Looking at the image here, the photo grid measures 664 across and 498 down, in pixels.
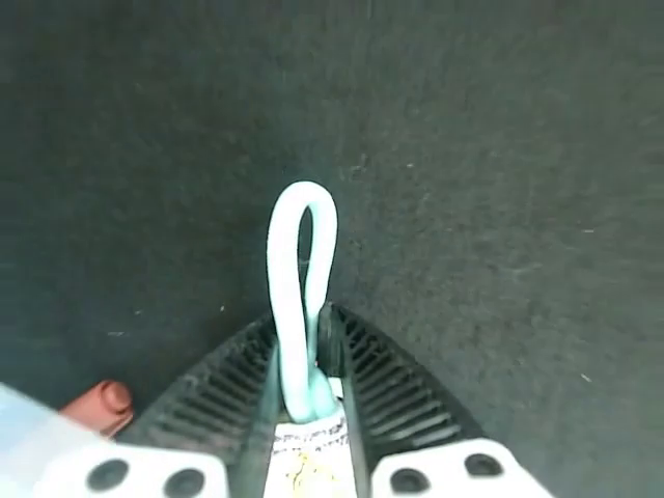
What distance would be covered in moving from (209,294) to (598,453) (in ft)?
0.493

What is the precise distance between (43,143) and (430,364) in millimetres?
151

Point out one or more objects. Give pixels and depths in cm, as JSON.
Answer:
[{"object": "black cloth table cover", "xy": [498, 145], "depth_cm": 15.6}]

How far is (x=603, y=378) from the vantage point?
6.52 inches

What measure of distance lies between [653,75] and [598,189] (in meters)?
0.040

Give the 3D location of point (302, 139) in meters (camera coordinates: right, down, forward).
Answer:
(-0.008, -0.034, 0.156)

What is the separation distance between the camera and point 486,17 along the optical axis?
0.150 metres

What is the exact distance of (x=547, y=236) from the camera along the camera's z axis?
16.0 cm

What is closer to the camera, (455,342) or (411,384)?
(411,384)

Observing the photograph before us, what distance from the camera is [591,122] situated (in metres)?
0.154

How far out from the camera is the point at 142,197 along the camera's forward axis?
158 mm

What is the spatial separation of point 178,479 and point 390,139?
4.61 inches

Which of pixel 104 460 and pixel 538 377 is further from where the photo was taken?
pixel 538 377

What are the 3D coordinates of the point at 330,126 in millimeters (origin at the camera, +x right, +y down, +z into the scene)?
(1, -38, 156)

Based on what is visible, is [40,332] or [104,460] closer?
[104,460]

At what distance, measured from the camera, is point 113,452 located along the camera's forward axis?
7.8 centimetres

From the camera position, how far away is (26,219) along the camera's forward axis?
160 mm

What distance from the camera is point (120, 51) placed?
153mm
